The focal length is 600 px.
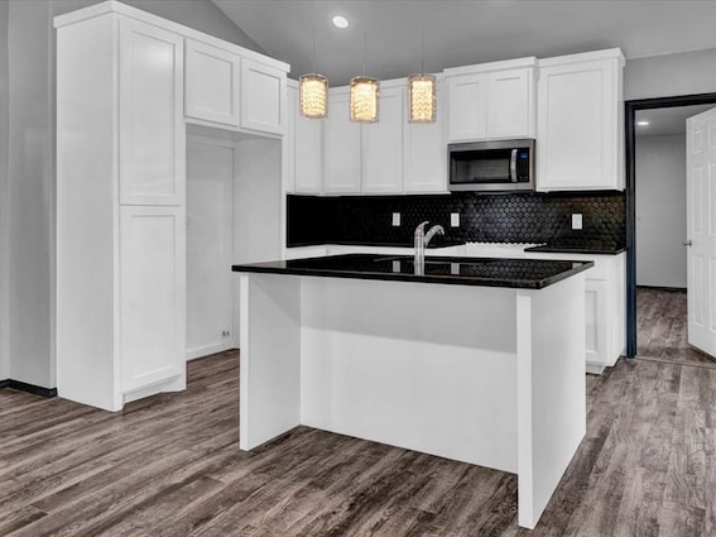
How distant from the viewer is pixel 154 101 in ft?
12.4

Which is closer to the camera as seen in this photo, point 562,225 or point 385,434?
point 385,434

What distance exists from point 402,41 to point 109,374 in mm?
3729

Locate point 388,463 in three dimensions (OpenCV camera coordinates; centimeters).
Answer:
(15, 93, 286)

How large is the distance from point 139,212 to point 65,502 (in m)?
1.81

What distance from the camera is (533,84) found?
15.7ft

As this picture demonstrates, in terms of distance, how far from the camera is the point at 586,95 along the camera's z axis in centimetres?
464

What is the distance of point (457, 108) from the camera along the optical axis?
5122mm

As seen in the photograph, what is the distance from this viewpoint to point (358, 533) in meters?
2.22

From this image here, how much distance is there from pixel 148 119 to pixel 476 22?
9.18 ft

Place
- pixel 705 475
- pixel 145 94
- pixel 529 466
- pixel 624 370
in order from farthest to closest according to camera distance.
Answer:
pixel 624 370 > pixel 145 94 > pixel 705 475 > pixel 529 466

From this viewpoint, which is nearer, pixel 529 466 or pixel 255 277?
pixel 529 466

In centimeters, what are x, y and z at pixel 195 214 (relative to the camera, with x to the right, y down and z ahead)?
(-135, -45, 496)

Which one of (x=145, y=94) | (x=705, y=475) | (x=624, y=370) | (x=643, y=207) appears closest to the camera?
(x=705, y=475)

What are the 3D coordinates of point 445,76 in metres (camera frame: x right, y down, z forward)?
(0.77, -1.69, 5.23)

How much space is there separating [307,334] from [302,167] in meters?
2.72

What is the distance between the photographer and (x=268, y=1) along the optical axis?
17.1 feet

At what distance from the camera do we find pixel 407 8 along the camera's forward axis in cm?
496

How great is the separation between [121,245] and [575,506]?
2834 millimetres

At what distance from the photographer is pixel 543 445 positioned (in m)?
2.43

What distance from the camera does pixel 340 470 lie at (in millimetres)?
2779

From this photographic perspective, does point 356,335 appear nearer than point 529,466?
No

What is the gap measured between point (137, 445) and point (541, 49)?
4.30 m
